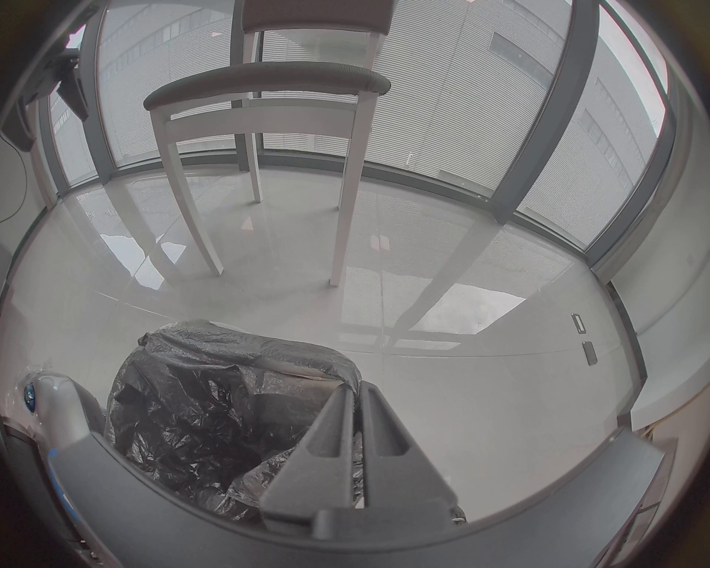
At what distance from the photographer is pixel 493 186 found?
948 mm

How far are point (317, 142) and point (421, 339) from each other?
1.03m

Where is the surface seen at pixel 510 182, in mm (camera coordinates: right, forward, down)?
(906, 844, -592)

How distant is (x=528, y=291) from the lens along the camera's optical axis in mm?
658

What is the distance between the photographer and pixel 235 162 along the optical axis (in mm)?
845

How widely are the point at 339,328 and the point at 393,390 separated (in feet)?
0.60

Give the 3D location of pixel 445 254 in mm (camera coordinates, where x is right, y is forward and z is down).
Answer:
(338, 674, -113)

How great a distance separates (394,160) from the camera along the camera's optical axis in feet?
3.02

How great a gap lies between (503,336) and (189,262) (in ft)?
3.25

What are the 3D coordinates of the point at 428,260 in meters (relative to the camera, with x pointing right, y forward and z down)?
(0.256, 0.637, -0.084)

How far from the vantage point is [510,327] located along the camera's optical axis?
0.52 metres

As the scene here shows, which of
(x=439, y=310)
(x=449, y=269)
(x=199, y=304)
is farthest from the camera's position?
(x=449, y=269)

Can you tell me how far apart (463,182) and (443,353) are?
1034 millimetres

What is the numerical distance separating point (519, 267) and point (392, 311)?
75.6 centimetres

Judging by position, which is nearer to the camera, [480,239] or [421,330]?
[421,330]

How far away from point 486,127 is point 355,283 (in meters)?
1.07

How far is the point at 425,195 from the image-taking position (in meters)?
0.95

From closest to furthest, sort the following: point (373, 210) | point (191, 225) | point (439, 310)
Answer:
point (191, 225) < point (439, 310) < point (373, 210)

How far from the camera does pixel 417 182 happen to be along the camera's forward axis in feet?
3.07

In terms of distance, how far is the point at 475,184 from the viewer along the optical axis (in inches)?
37.79

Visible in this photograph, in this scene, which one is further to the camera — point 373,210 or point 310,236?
point 373,210

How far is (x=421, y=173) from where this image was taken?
37.95 inches
